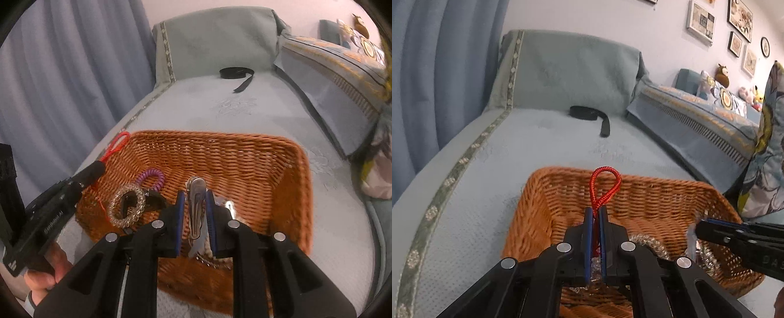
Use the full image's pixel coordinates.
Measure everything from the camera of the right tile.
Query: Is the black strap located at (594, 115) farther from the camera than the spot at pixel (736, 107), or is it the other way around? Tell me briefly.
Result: My answer is the spot at pixel (736, 107).
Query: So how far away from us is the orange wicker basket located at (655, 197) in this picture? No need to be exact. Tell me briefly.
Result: 24 cm from the camera.
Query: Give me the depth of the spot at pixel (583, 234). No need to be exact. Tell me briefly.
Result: Around 9 cm.
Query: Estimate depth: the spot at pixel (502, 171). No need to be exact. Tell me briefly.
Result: Roughly 31 cm from the viewpoint.
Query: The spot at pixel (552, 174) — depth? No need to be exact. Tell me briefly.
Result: It's about 22 cm away.
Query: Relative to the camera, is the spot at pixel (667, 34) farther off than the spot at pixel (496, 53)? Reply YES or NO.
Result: YES.
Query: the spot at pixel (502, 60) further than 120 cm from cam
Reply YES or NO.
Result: NO.
